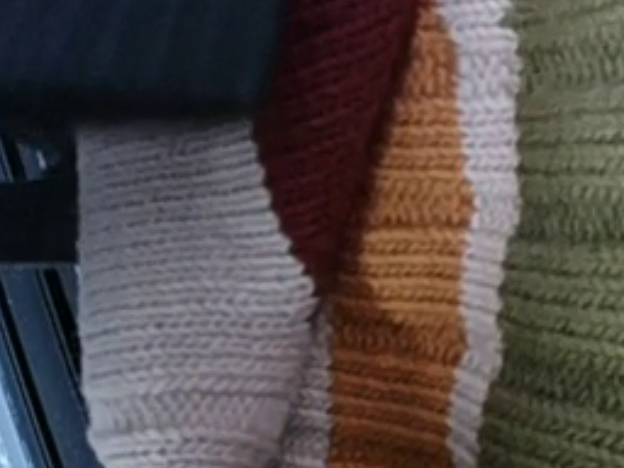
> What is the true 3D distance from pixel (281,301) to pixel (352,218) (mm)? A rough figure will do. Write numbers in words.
Ten millimetres.
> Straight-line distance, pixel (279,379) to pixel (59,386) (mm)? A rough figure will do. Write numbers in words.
One hundred one millimetres.
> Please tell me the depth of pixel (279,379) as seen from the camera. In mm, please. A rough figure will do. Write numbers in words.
Seventy-seven millimetres.
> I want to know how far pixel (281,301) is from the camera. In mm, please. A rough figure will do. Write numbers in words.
Seventy-seven millimetres.
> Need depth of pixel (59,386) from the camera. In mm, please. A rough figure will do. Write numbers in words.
One hundred sixty-four millimetres.
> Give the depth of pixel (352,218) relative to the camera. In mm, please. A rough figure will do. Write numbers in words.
Seventy-eight millimetres.
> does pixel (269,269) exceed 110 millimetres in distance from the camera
No.
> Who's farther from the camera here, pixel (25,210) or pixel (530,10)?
Pixel (25,210).
